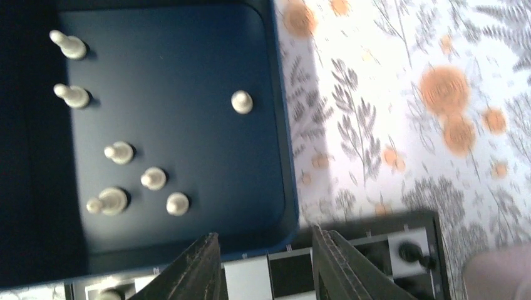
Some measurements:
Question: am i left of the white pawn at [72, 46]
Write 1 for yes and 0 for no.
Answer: 0

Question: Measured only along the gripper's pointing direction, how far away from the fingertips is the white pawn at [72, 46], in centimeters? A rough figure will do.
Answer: The white pawn at [72, 46]: 13 cm.

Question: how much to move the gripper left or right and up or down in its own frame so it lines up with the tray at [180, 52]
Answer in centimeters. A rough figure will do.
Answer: Shift 7 cm left and 5 cm up.

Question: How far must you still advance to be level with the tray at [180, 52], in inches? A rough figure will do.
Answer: 6 in.

